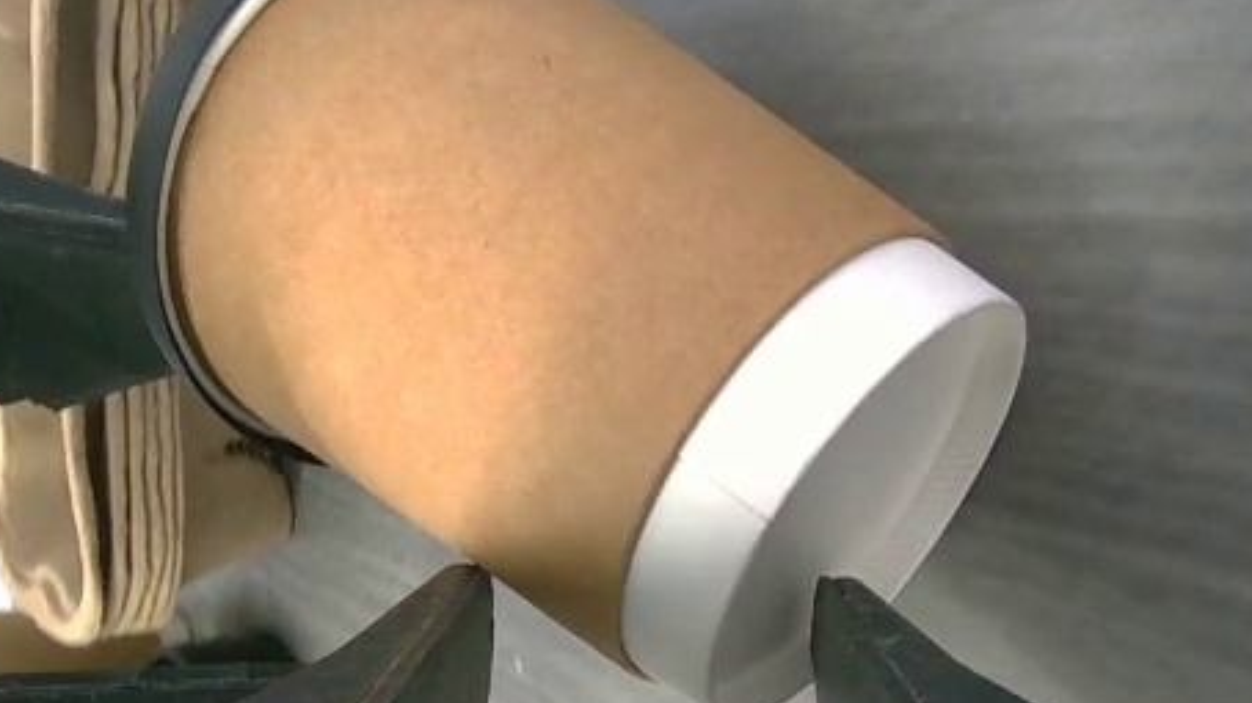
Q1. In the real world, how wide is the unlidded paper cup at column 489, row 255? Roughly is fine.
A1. 6cm

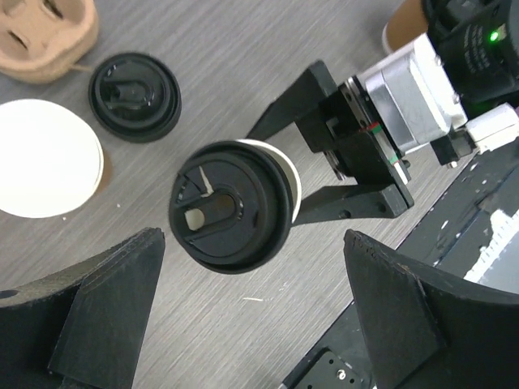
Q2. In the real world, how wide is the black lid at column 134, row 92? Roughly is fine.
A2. 9cm

